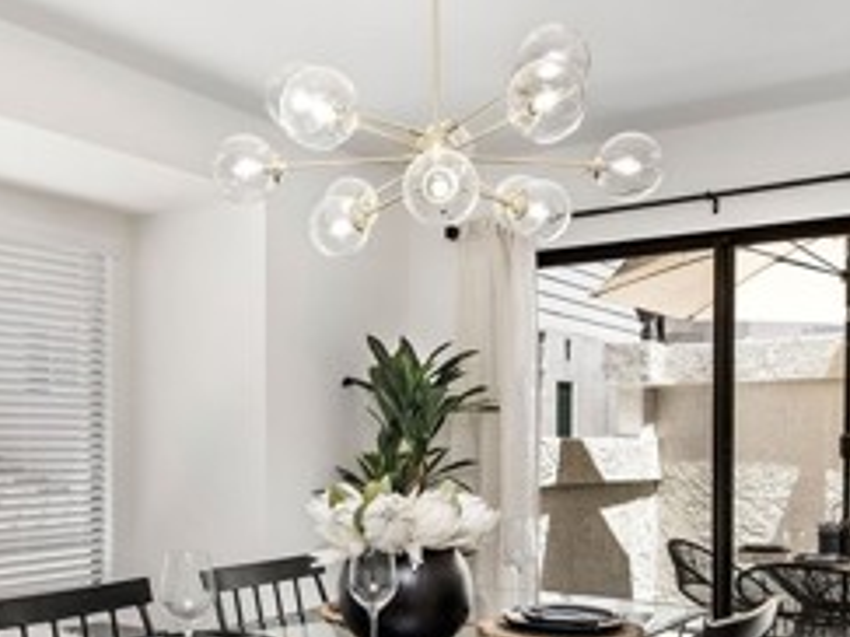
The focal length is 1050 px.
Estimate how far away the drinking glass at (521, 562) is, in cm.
299.8
